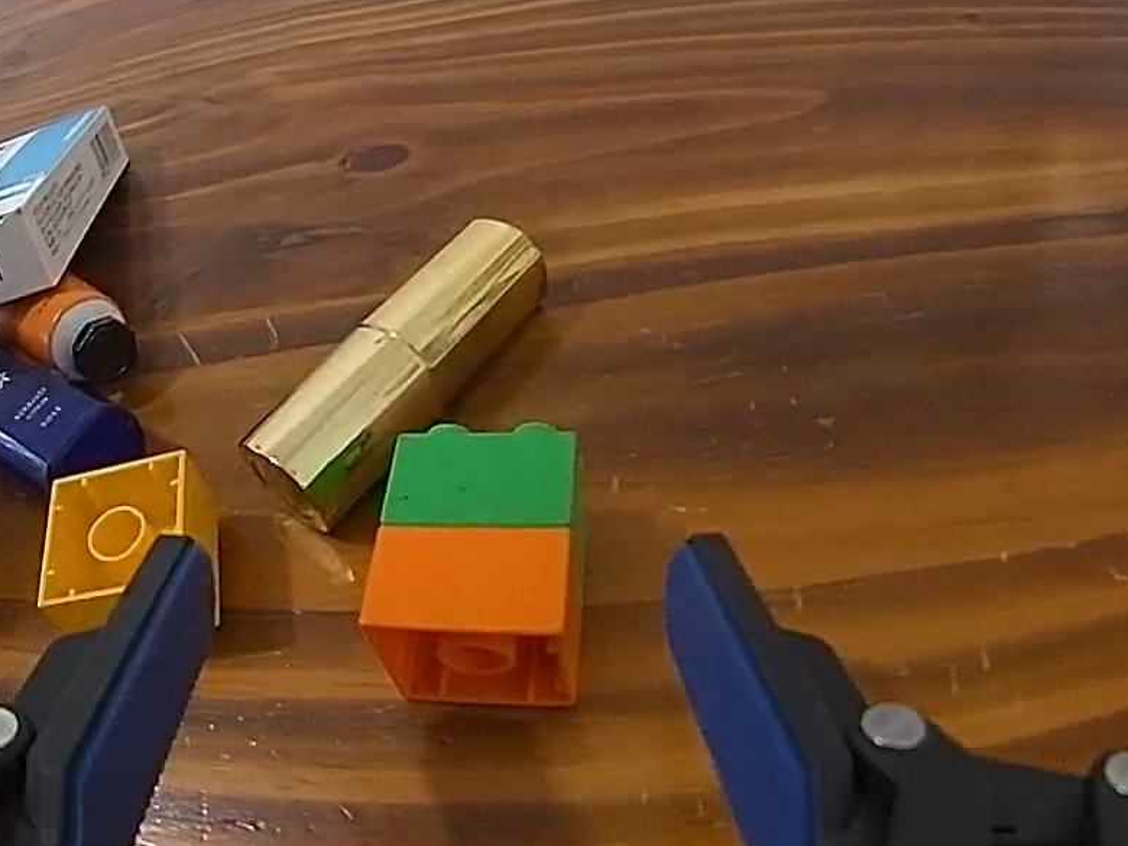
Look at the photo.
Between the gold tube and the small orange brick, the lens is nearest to the small orange brick.
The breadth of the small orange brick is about 0.034 meters.
